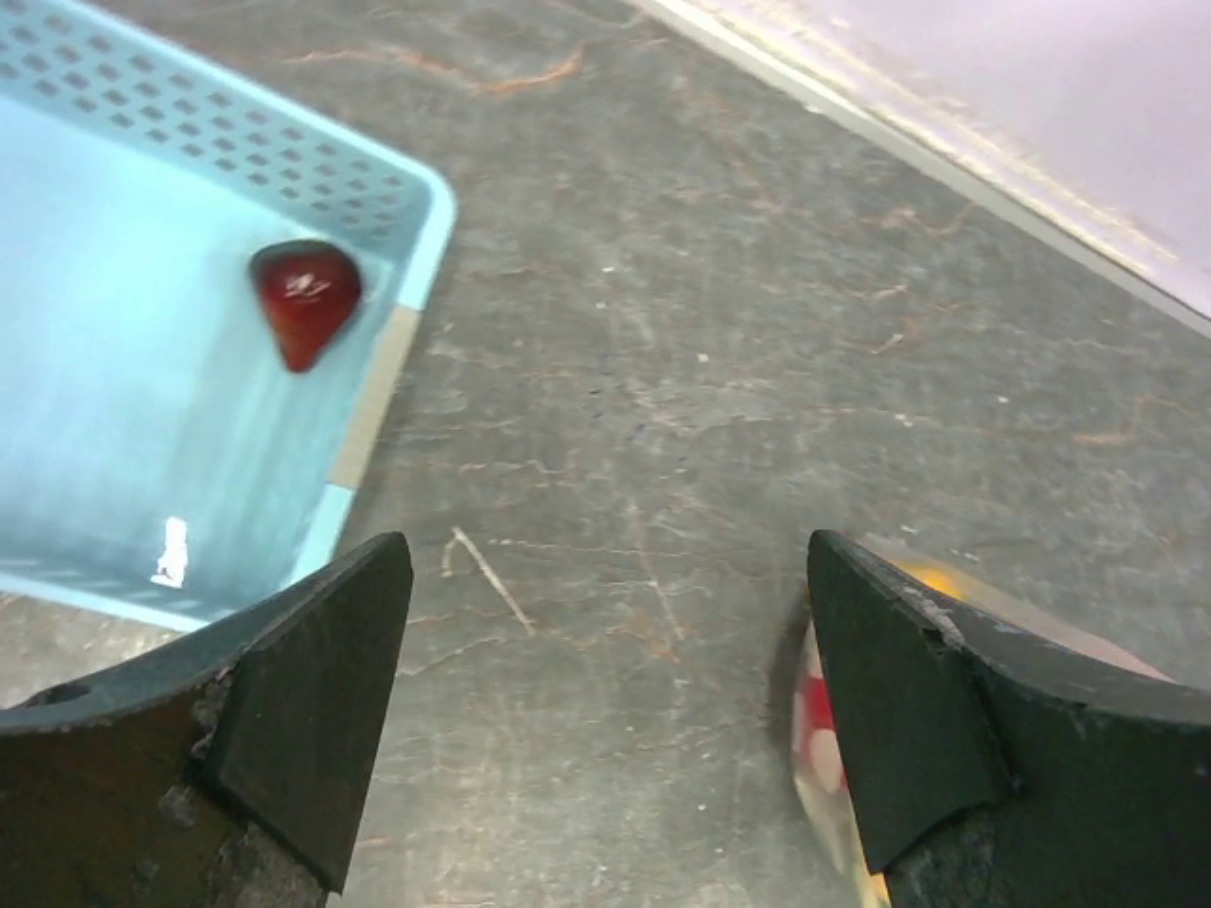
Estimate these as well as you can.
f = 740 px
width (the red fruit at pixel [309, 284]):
0.046 m
